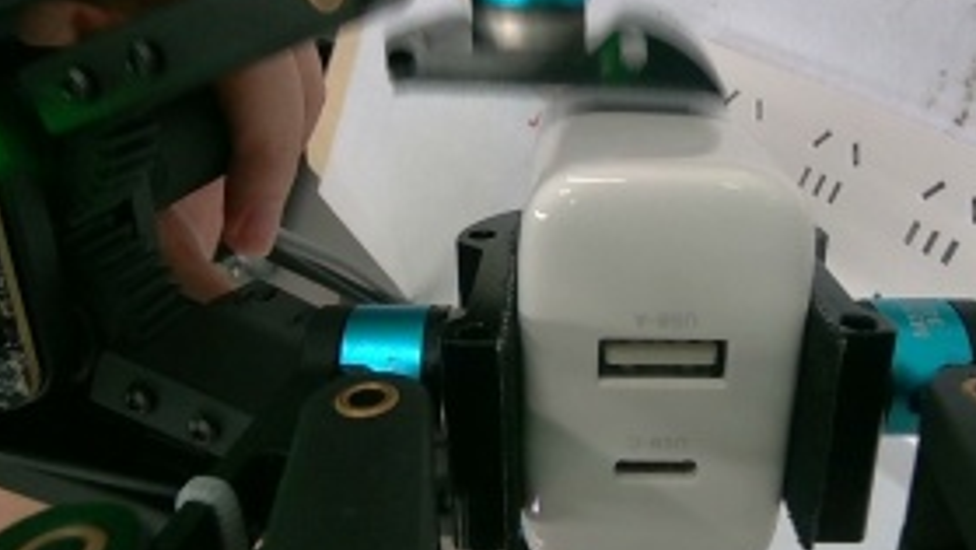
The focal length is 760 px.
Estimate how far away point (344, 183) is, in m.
0.56
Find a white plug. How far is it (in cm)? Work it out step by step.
Pixel: (666, 229)
Opposite edges: (522, 345), (799, 345)
Apparent size = 799 - 522 = 277 px
Actual size: about 3.0 cm
Distance from the camera = focal length * actual size / apparent size = 760 * 3.0 / 277 = 8.2 cm
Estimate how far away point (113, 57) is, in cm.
12.1
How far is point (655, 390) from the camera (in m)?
0.09
